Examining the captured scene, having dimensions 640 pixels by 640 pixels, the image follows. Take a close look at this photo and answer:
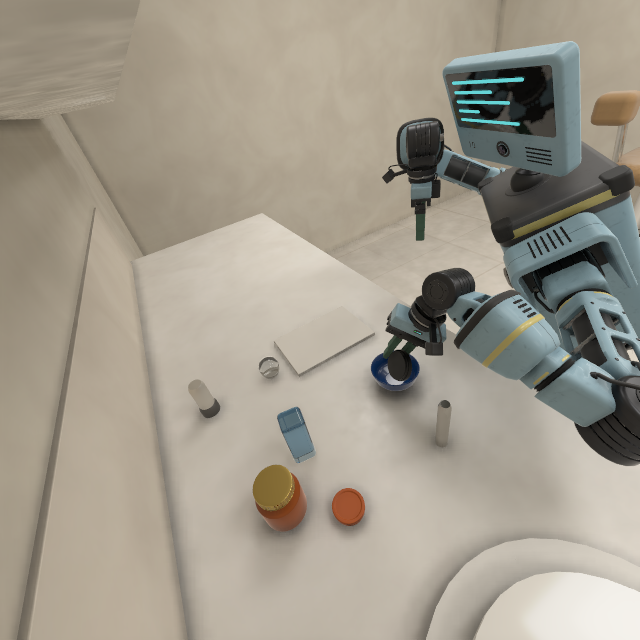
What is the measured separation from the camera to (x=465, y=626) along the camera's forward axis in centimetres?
42.3

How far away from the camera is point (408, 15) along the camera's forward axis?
2.719 metres

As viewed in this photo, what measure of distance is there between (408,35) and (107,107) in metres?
2.558

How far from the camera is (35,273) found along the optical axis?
24.18 inches

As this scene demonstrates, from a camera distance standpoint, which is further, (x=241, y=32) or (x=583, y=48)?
(x=583, y=48)

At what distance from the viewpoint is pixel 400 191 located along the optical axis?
356.7 centimetres

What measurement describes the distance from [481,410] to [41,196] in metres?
1.256

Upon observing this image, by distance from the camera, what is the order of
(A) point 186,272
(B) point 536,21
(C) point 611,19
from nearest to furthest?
(A) point 186,272
(C) point 611,19
(B) point 536,21

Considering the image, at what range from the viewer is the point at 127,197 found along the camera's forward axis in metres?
2.353

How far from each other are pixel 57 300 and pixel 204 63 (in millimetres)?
2360

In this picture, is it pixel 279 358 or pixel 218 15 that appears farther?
pixel 218 15

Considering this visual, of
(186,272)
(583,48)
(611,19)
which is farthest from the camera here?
(583,48)

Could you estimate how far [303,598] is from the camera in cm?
50.0

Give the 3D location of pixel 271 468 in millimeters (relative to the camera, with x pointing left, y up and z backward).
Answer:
(88, -269, -571)

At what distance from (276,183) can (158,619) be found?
2918 mm

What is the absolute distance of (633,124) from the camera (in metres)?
2.664

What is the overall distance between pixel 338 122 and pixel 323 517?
313.5cm

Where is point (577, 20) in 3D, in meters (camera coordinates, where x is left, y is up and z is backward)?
(-2.186, 2.543, -2.681)

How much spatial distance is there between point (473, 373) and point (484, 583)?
0.427 m

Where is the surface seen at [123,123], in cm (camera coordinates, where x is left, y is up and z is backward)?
(133.6, 133.6, -214.7)

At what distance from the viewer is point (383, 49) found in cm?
275.1

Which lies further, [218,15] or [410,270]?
[410,270]

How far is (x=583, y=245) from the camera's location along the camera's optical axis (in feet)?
1.881
